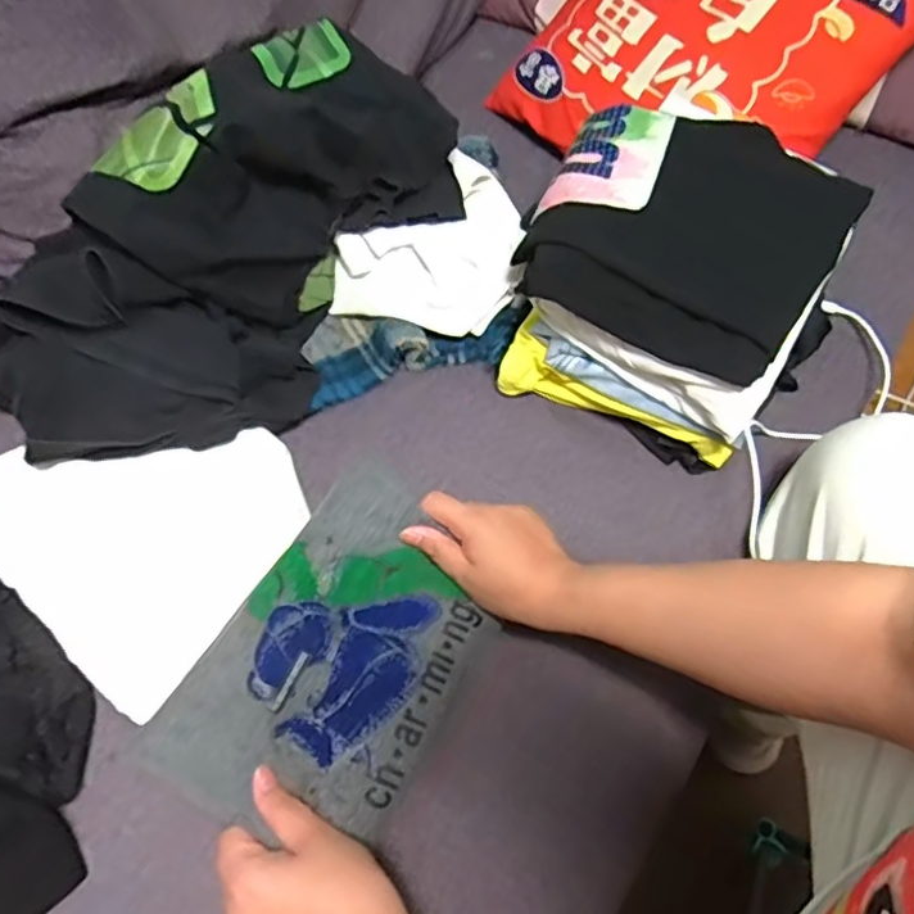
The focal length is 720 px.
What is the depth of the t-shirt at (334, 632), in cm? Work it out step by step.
Opposite edges: (406, 490), (172, 786)
Real size ≈ 26.9 cm
Apparent size = sqrt((406 - 172)^2 + (786 - 490)^2) = 377 px
Distance from the camera = focal length * real size / apparent size = 720 * 26.9 / 377 = 51.4 cm
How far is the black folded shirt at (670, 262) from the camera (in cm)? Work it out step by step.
Opposite edges: (562, 168), (815, 294)
Real size ≈ 23.9 cm
Apparent size = sqrt((815 - 562)^2 + (294 - 168)^2) = 283 px
Distance from the camera = focal length * real size / apparent size = 720 * 23.9 / 283 = 60.8 cm
